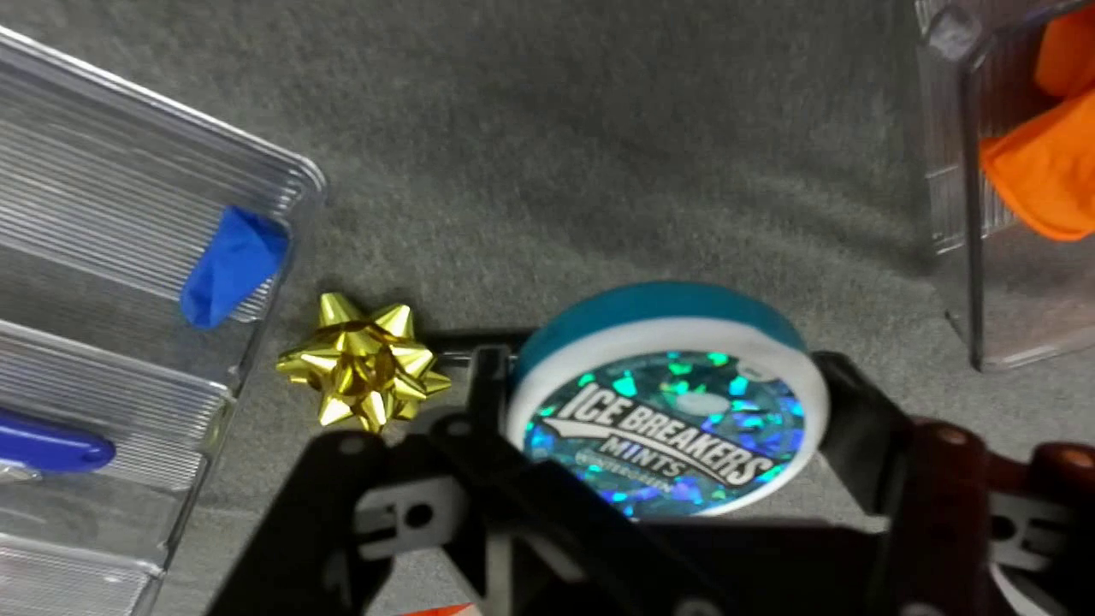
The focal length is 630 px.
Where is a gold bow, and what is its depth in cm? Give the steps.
Position in the image: (364, 364)
Edge pixels: (320, 393), (414, 319)
Size in pixels = √((414 − 320)² + (393 − 319)²) = 120 px
True size ≈ 4.9 cm
Distance from the camera = focal length × true size / size in pixels = 630 × 4.9 / 120 = 25.7 cm
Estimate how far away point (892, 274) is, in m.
0.26
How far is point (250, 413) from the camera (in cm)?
30.5
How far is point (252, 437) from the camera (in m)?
0.32
